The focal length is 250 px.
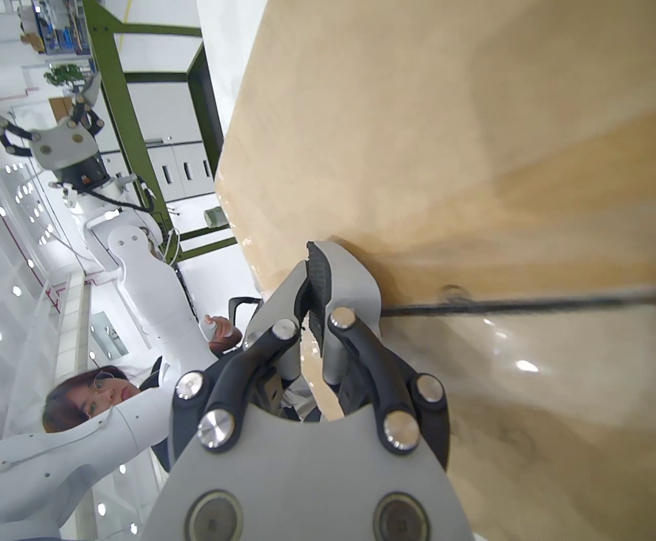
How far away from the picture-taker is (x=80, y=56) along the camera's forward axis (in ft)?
13.660

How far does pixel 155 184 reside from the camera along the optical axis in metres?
0.678

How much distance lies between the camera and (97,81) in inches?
11.40

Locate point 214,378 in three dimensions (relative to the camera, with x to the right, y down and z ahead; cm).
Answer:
(-3.1, 3.6, 7.3)

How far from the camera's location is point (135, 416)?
1.241 feet

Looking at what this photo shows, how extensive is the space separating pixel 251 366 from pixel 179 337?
0.437 meters

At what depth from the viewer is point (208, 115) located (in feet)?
3.215

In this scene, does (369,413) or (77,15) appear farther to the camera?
(77,15)

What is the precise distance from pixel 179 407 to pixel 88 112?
0.424m

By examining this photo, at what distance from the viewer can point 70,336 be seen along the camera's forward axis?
464.2cm

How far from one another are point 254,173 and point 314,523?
140 mm

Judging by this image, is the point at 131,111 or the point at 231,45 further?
the point at 131,111

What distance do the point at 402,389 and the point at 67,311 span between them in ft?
24.026

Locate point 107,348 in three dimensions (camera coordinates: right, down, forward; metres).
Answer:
(-4.406, 1.878, 4.946)

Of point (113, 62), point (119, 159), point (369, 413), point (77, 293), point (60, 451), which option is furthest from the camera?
point (77, 293)

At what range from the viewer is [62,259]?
5319 millimetres

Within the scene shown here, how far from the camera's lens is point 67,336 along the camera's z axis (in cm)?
464.2

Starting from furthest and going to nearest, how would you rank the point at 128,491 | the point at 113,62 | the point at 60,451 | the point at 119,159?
the point at 128,491 → the point at 119,159 → the point at 113,62 → the point at 60,451

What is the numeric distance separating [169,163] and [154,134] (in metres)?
0.186

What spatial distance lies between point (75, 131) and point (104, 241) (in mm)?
150

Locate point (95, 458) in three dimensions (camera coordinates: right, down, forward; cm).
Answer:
(-32.0, 28.9, 32.0)

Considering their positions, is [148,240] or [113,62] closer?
[148,240]

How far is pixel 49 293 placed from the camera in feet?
16.796
